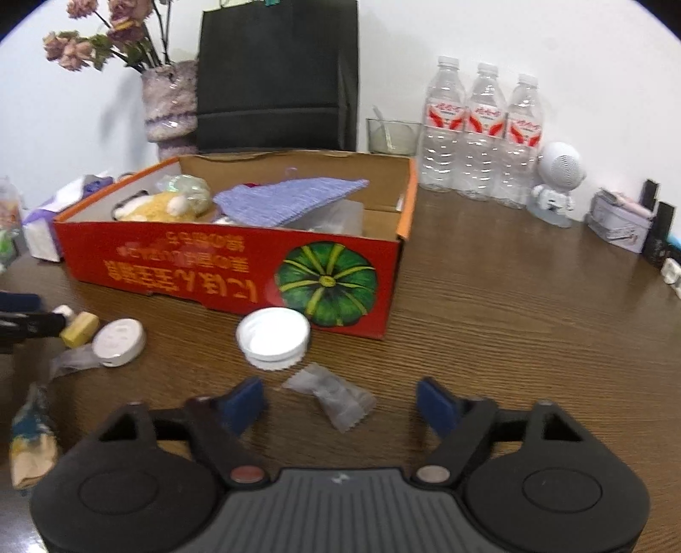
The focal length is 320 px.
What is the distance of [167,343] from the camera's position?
189 mm

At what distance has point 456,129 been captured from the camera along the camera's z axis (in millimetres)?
395

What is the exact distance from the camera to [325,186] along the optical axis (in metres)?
0.244

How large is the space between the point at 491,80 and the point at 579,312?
366mm

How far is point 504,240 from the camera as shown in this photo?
0.335 meters

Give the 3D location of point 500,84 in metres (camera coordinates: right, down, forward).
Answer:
(0.251, -0.352, 0.361)

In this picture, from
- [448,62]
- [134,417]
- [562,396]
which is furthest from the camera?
[448,62]

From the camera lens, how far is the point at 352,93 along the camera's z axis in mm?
402

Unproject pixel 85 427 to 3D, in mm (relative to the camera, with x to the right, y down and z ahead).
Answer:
(-151, 71, 131)

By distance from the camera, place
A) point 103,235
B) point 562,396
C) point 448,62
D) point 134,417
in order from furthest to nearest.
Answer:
1. point 448,62
2. point 103,235
3. point 562,396
4. point 134,417

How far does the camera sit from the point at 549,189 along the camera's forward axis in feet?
1.316

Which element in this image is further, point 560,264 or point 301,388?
point 560,264

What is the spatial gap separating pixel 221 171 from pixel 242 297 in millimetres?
272

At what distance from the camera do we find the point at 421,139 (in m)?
0.430

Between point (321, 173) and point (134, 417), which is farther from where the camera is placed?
point (321, 173)

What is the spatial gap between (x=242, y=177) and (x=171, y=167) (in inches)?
4.38

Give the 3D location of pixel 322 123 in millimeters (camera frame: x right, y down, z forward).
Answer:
(-26, -255, 385)

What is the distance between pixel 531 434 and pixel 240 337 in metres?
0.154

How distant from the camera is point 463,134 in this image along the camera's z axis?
39.9 cm

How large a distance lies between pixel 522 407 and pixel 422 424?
0.063m

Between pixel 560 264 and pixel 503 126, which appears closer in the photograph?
pixel 560 264

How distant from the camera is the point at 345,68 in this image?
0.347 meters

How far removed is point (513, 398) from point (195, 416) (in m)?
0.166
